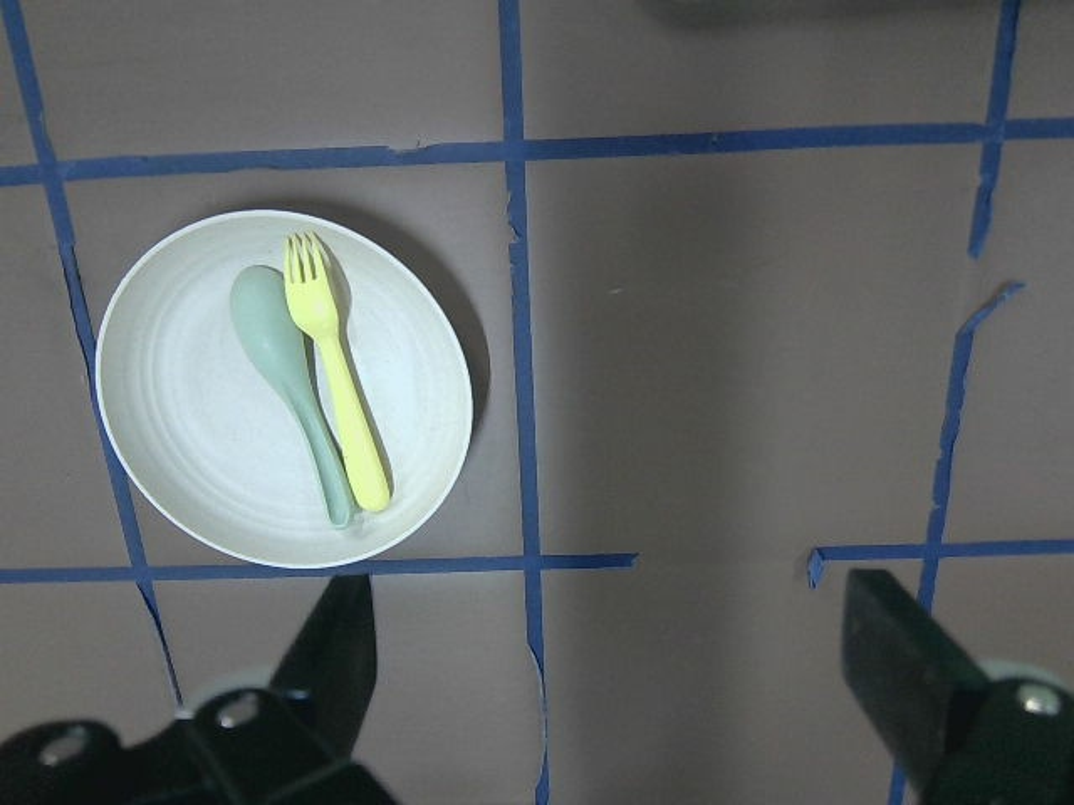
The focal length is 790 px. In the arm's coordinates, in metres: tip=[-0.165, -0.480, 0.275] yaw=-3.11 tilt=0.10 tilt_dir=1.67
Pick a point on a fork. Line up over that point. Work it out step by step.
Fork: at (311, 302)
Going straight down, the gripper lands at: (579, 314)
Gap right in the picture ≈ -0.138 m
Gap up in the picture ≈ 0.013 m
Picture right, in the arm's axes = (cos(yaw), sin(yaw)) = (cos(-3.11), sin(-3.11)) = (-1.000, -0.032)
Picture up, in the arm's axes = (-sin(yaw), cos(yaw)) = (0.032, -1.000)
Move = gap right × picture right + gap up × picture up = -0.138 × (-1.000, -0.032) + 0.013 × (0.032, -1.000) = (0.138, -0.009) m
Goal = tip + move = (-0.165, -0.480) + (0.138, -0.009) = (-0.027, -0.489) m
Length of the move = √(0.138² + (-0.009)²) = 0.138 m
Lined up to begin with (within 0.02 m)? 0.138 ≥ 0.02, so no
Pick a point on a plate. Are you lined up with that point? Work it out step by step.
Plate: at (207, 440)
Going straight down, the gripper lands at: (579, 314)
Gap right in the picture ≈ -0.210 m
Gap up in the picture ≈ -0.066 m
Picture right, in the arm's axes = (cos(yaw), sin(yaw)) = (cos(-3.11), sin(-3.11)) = (-1.000, -0.032)
Picture up, in the arm's axes = (-sin(yaw), cos(yaw)) = (0.032, -1.000)
Move = gap right × picture right + gap up × picture up = -0.210 × (-1.000, -0.032) + (-0.066) × (0.032, -1.000) = (0.208, 0.073) m
Goal = tip + move = (-0.165, -0.480) + (0.208, 0.073) = (0.043, -0.407) m
Length of the move = √(0.208² + 0.073²) = 0.220 m
Lined up (within 0.02 m)? 0.220 ≥ 0.02, so no
